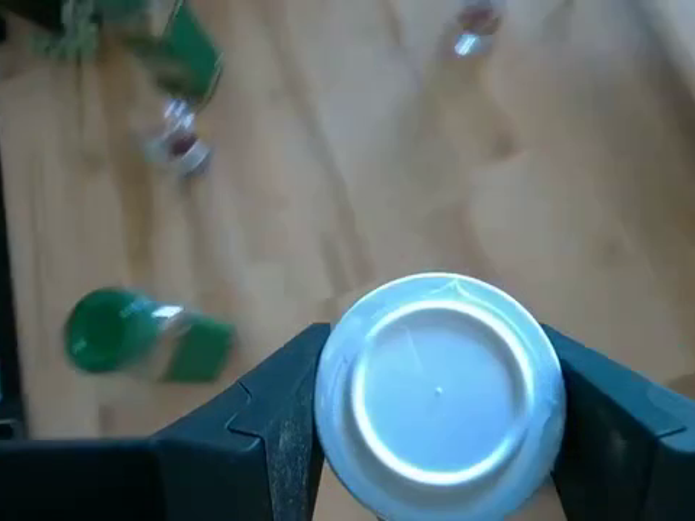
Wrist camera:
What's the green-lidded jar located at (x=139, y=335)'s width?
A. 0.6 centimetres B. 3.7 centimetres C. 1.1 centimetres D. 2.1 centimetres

B.

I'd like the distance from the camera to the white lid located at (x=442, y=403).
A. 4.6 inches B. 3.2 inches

B.

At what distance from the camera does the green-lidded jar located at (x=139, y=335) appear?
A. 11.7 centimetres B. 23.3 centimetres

B.

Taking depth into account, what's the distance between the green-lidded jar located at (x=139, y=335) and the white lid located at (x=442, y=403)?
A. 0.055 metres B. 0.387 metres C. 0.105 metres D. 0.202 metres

D.

